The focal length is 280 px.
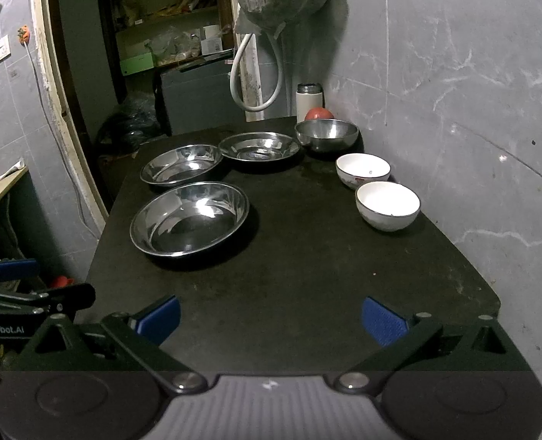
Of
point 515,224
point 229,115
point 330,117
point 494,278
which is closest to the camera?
point 515,224

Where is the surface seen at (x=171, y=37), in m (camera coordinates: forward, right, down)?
(1.692, -0.724, -1.341)

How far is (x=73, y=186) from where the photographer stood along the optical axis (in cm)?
95.9

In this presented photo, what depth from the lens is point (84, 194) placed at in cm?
100.1

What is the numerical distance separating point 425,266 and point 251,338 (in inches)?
8.37

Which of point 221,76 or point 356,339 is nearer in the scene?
point 356,339

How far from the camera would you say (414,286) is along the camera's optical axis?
27.8cm

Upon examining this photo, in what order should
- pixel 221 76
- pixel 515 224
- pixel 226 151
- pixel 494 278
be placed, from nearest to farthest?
1. pixel 515 224
2. pixel 494 278
3. pixel 226 151
4. pixel 221 76

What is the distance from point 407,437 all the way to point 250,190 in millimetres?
443

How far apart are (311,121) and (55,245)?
1.251 metres

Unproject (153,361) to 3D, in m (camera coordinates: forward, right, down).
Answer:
(0.061, -0.029, 0.035)

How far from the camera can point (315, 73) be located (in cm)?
67.4

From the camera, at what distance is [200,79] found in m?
1.180

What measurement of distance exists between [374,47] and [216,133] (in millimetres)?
451

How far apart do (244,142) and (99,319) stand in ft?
1.472

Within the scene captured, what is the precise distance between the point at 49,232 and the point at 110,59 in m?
1.370

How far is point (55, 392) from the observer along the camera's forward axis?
0.038m

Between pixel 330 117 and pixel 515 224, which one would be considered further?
pixel 330 117

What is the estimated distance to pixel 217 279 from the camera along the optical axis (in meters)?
0.318

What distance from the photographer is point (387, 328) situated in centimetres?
10.1

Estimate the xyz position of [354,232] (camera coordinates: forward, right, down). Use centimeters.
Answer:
(36.1, 10.9, 1.5)

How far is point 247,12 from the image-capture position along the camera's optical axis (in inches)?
20.89

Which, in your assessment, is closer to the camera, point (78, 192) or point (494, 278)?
point (494, 278)
